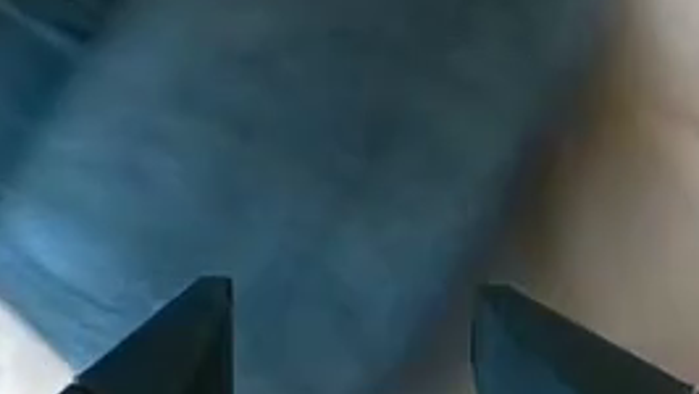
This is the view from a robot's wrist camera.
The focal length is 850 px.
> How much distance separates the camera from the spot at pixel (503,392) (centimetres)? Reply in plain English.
Roughly 9.6 cm.
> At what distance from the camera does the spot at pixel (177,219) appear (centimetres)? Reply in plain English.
15.2 cm.
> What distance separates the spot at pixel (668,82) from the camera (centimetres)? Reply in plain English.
Around 15.4 cm.
